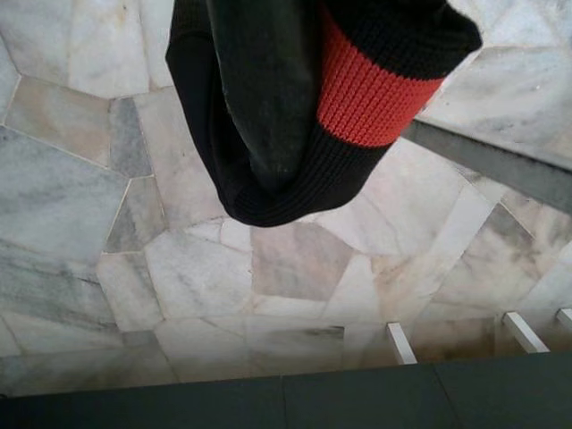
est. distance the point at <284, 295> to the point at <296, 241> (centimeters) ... 17.7
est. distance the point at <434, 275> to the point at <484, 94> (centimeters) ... 49.6
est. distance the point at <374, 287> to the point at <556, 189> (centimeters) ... 89.4
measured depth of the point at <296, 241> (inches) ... 35.5
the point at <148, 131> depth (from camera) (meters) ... 0.724
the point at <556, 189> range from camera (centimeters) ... 14.9
